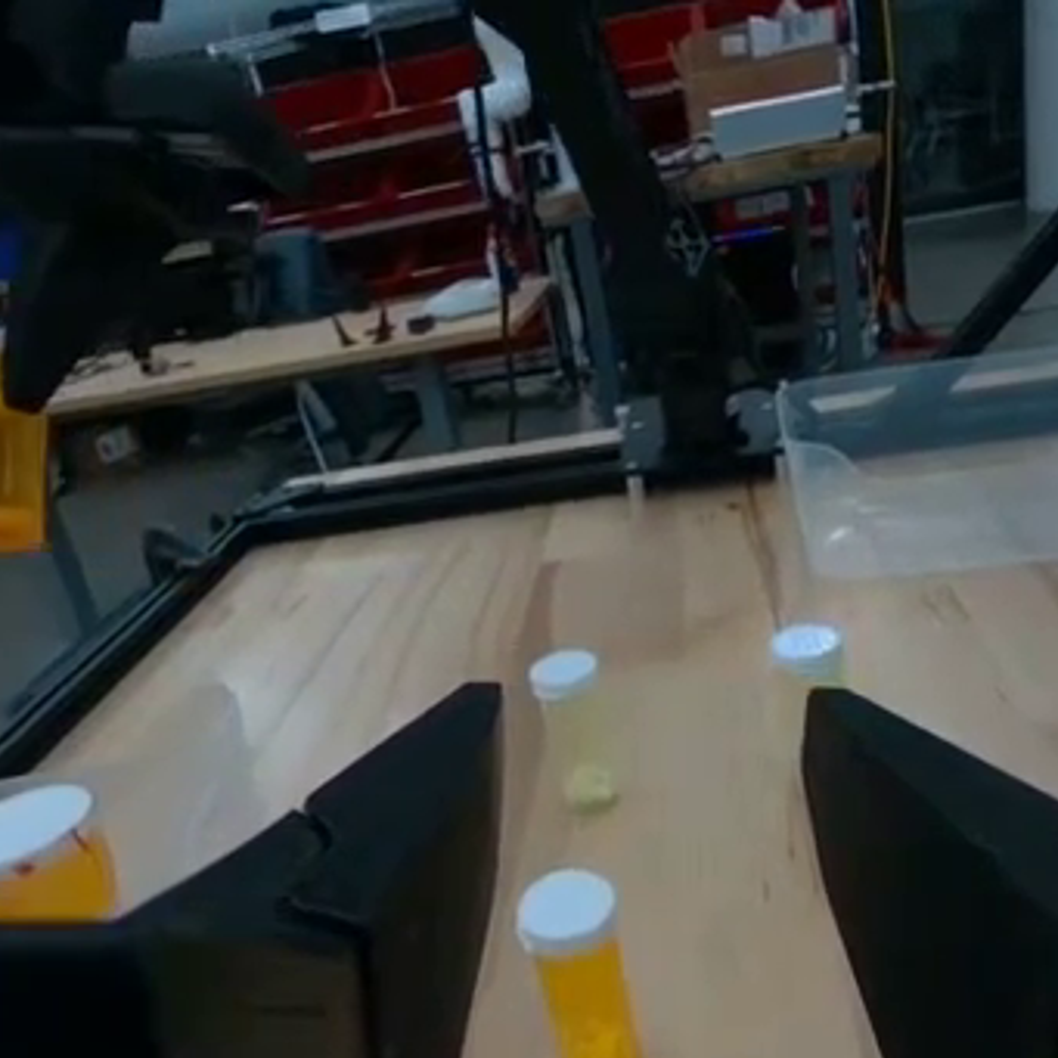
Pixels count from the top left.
**Question:** Not the length, the width: how wide is the white cap at pixel 569,898? (Unit: millimetres) Answer in JSON.
**Answer:** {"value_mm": 25}

**Question:** distance from camera to the white cap at pixel 569,898? (Unit: millimetres) Answer in JSON.
**Answer:** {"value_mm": 269}

